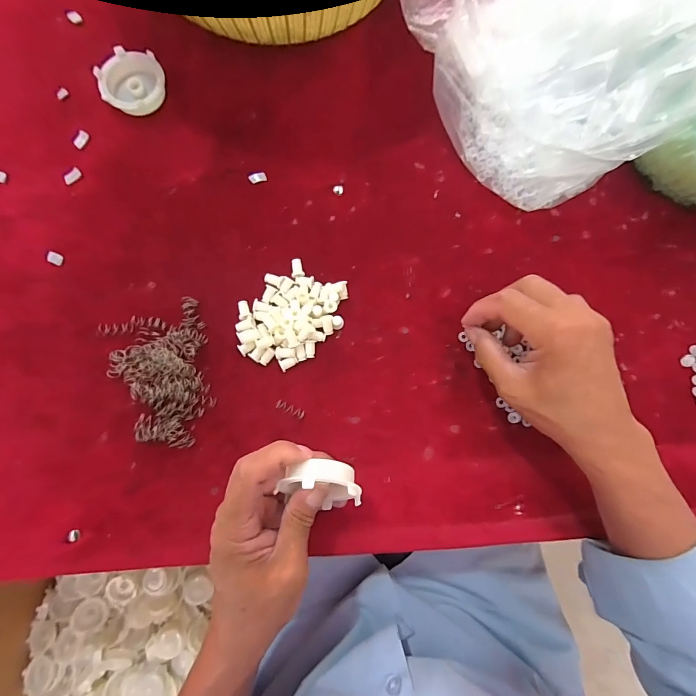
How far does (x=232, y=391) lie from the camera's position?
30.0 centimetres

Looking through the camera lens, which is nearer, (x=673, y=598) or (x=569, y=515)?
(x=673, y=598)

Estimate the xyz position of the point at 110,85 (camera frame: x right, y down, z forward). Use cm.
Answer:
(-22.1, -24.5, 32.5)

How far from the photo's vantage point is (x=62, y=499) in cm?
28.6

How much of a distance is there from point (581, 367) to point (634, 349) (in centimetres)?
15.8

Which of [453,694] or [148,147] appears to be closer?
[453,694]

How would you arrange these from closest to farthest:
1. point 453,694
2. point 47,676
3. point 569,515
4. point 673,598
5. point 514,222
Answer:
point 673,598
point 453,694
point 569,515
point 514,222
point 47,676

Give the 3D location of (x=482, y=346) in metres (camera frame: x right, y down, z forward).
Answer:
(0.106, -0.001, 0.276)

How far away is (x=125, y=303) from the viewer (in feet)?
1.01

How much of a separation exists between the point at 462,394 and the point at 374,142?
253 millimetres

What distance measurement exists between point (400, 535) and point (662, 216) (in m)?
0.39

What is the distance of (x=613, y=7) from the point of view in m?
0.25

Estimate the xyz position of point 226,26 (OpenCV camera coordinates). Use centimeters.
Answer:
(-10.9, -28.9, 31.4)

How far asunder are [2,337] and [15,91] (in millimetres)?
238

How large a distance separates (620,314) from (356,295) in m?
0.24

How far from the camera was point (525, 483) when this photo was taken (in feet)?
1.00

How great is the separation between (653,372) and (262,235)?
14.90 inches

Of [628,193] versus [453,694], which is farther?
[628,193]

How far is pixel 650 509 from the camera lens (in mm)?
225

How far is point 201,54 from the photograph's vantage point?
0.34m

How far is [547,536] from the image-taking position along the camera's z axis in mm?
303

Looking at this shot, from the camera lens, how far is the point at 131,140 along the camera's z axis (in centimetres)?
33.3

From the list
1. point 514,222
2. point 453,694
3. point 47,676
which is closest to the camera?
point 453,694
